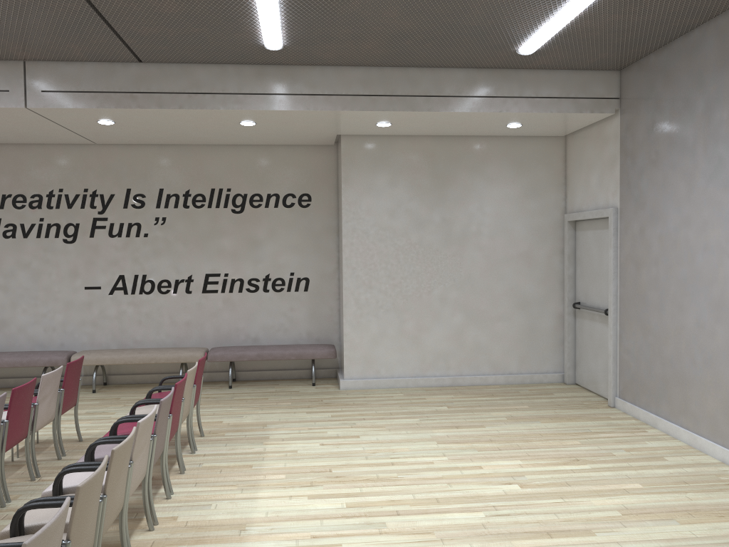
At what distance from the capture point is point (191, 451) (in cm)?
605

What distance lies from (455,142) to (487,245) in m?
1.50

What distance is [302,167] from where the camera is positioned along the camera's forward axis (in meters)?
9.46

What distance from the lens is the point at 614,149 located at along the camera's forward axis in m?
7.59

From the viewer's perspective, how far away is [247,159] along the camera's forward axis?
9.38 metres

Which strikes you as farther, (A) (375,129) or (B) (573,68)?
(A) (375,129)

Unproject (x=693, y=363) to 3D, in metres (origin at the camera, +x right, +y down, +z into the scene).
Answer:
(3.18, 0.86, 6.10)

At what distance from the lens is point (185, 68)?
6933mm

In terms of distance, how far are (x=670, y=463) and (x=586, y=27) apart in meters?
4.07

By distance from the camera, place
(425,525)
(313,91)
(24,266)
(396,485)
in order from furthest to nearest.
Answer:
1. (24,266)
2. (313,91)
3. (396,485)
4. (425,525)

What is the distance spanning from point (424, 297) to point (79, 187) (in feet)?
17.2

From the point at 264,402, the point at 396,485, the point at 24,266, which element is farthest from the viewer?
the point at 24,266

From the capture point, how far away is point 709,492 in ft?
16.3

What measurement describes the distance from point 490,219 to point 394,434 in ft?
12.0

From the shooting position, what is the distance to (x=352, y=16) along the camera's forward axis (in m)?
5.60

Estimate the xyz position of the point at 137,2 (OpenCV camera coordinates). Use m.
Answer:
(-1.88, -2.24, 5.22)

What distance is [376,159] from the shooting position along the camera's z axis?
871cm

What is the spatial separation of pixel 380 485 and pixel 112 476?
240cm

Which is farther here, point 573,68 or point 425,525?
point 573,68

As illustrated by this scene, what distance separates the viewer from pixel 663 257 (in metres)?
6.57

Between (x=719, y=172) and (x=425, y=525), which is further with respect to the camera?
(x=719, y=172)

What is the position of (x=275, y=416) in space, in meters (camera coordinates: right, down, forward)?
(-1.04, 1.66, 7.39)

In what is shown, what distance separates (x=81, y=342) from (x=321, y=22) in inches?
241
